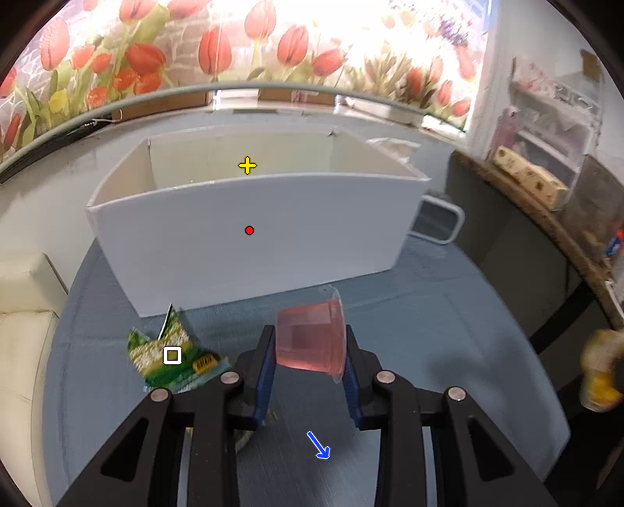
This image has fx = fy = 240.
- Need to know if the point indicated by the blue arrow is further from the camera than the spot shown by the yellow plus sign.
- No
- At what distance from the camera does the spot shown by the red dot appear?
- Around 7 inches
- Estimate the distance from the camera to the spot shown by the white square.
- Around 6 inches
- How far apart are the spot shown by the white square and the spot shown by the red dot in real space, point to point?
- Around 4 inches
